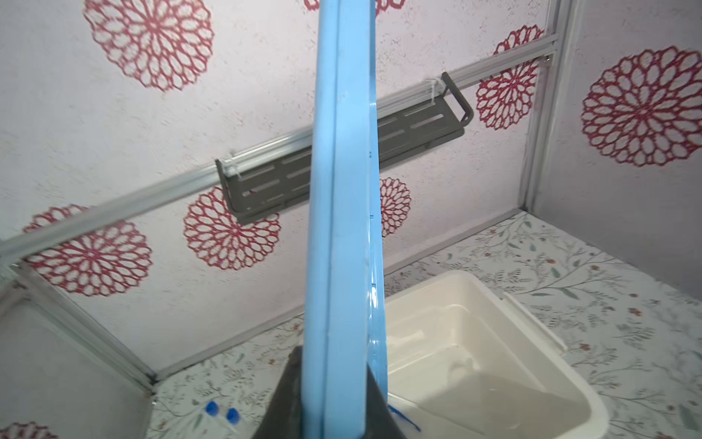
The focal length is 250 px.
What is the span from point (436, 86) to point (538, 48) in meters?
0.25

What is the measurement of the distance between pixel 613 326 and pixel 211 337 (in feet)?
2.92

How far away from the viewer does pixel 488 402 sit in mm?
449

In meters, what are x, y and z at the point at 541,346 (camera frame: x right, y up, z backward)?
(0.239, -0.151, -0.341)

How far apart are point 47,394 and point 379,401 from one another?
72.8 cm

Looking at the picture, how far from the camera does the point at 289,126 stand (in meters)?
0.49

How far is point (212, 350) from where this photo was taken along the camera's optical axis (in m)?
0.65

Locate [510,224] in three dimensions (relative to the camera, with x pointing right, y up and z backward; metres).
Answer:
(0.456, -0.013, -0.766)

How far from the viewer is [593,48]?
0.56 metres

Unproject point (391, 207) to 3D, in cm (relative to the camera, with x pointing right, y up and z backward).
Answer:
(10.4, 3.2, -68.1)

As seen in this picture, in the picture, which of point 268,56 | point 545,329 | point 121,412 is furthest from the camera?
point 121,412

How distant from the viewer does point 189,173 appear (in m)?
0.44

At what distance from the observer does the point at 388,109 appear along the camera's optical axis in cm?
51.8

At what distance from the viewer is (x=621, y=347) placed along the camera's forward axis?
483 millimetres

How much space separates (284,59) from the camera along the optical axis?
436 millimetres

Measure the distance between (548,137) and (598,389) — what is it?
536mm

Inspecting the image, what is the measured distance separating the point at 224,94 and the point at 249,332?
0.56 meters

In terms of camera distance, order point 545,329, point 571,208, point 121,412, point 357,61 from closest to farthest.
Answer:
point 357,61, point 545,329, point 121,412, point 571,208

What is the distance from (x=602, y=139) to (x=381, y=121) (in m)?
0.51

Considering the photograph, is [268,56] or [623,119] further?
[623,119]

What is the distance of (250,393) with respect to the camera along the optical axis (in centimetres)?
53.6

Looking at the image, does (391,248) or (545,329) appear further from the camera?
(391,248)

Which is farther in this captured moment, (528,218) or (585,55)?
(528,218)
